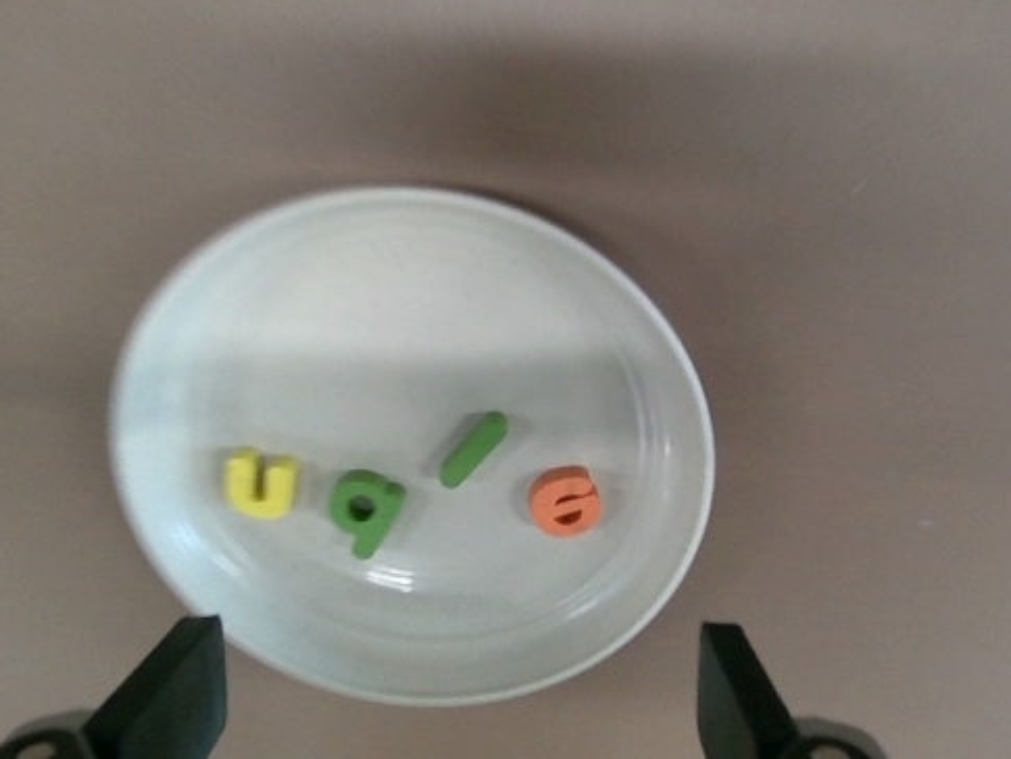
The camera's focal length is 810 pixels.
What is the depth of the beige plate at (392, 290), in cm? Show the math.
Actual span ≈ 20.1 cm
Opposite edges: (111, 447), (713, 447)
Span in pixels = 713 − 111 = 602 px
Distance from the camera = focal length × actual span / span in pixels = 810 × 20.1 / 602 = 27.0 cm
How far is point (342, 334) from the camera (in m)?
0.275
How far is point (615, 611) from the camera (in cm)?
29.8
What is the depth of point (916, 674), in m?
0.329
